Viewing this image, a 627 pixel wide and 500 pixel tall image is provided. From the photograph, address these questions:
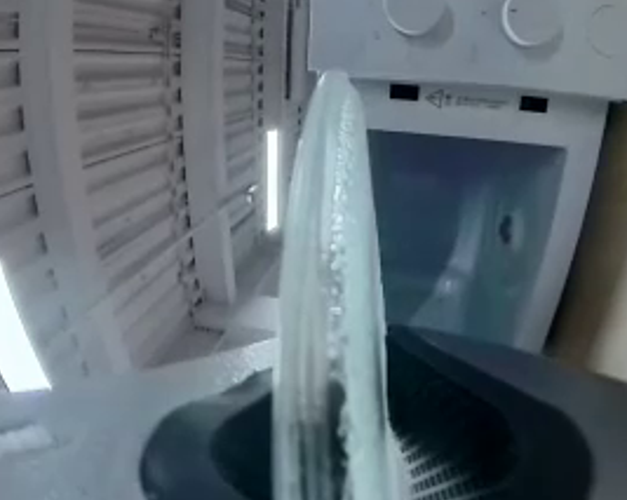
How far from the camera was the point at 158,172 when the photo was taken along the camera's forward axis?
282.3 centimetres

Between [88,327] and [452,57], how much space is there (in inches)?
100.50

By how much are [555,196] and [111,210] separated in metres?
2.728

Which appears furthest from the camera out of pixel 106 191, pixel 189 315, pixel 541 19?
pixel 189 315

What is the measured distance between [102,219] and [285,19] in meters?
3.358

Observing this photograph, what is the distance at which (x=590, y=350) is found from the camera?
0.831 feet

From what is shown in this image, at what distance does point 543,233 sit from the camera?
0.902 feet

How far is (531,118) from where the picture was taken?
0.217 m

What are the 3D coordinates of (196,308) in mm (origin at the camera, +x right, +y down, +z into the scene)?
(-1218, 631, 3769)

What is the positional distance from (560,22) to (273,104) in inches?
188.94

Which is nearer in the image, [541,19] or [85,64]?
[541,19]

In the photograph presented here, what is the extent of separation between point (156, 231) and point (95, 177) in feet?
2.675

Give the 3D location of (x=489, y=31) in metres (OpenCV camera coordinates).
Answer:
(0.111, -0.135, 0.175)

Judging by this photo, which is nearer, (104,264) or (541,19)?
(541,19)

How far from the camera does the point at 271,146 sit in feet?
11.804

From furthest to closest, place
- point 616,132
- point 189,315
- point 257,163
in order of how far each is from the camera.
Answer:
point 257,163 → point 189,315 → point 616,132

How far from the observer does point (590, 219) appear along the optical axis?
0.260 meters

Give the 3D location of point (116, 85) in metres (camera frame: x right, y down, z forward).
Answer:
(-1.406, -1.046, 2.151)

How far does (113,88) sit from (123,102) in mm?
140

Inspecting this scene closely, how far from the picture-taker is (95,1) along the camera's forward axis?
1.728 m

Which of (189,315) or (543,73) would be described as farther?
(189,315)

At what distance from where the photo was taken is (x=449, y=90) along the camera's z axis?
0.728 feet

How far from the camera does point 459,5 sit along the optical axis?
171mm
